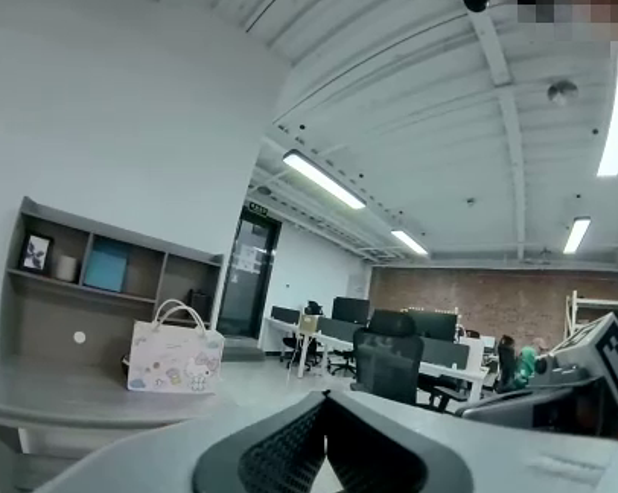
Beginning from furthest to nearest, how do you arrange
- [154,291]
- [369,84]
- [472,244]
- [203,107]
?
[472,244]
[369,84]
[203,107]
[154,291]

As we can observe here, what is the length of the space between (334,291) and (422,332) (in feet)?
10.764

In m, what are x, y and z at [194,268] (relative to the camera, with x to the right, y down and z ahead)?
(-0.575, 0.100, 1.095)

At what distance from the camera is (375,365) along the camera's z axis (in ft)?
4.254

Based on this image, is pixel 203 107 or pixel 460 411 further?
pixel 203 107

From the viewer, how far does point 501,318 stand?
3563mm

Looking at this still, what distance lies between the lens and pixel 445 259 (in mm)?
4680

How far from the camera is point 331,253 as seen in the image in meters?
5.407

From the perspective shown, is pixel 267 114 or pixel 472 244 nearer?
pixel 267 114

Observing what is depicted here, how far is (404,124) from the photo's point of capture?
1901mm

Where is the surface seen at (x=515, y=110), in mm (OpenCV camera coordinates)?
(1441, -1050, 1198)

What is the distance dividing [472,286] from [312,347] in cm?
361.3

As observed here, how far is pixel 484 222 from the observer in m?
3.216

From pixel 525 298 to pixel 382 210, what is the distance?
3.451 m

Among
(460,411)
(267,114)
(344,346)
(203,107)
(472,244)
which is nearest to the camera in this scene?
(460,411)

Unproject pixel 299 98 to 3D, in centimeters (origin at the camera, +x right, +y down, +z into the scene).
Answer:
(-10.6, -136.9, 197.8)

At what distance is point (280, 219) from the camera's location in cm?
466.2

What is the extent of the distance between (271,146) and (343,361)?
3.856 m

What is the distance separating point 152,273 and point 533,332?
5617 millimetres

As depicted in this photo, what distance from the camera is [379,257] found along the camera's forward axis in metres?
5.514

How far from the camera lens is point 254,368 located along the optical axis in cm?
327.4

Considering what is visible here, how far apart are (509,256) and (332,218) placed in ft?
12.445

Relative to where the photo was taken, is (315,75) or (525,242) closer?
(315,75)
